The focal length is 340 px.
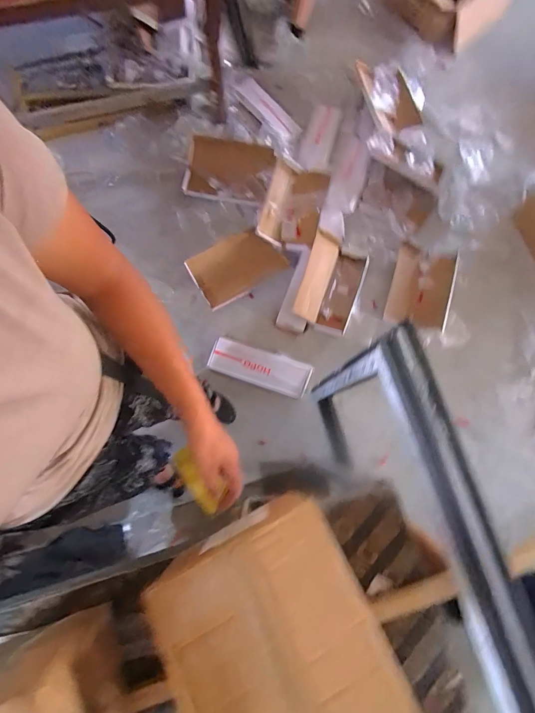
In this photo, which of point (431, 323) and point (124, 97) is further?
point (124, 97)

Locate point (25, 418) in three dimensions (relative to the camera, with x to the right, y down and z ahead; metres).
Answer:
(-0.186, 0.047, 0.259)

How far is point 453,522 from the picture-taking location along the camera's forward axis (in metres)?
0.555

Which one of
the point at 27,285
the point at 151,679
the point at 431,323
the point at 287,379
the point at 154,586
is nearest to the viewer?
the point at 27,285

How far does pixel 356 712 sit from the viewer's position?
363 mm

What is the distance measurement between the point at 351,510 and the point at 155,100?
210.8 centimetres

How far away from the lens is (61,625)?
480 millimetres

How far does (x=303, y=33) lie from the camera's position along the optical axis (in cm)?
186.0

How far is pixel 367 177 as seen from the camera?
1.660 meters

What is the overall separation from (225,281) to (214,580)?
1252mm

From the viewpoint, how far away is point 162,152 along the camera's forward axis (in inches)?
68.15

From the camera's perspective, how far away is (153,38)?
1.736m

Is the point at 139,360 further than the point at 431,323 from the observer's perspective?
No

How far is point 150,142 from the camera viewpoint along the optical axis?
1739 millimetres

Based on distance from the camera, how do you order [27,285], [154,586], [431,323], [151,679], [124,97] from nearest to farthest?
1. [27,285]
2. [154,586]
3. [151,679]
4. [431,323]
5. [124,97]

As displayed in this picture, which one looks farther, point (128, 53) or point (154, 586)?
point (128, 53)

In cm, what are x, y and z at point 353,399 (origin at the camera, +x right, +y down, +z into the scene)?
(32.8, 16.3, 128.8)

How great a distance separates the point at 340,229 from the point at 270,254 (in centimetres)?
37.8

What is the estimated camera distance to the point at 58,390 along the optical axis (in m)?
0.277

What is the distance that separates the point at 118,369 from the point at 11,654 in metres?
0.388

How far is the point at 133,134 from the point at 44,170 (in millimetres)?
1895

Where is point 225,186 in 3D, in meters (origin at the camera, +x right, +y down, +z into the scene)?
(-0.209, -0.840, 1.663)

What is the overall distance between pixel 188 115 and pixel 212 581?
2.046 m
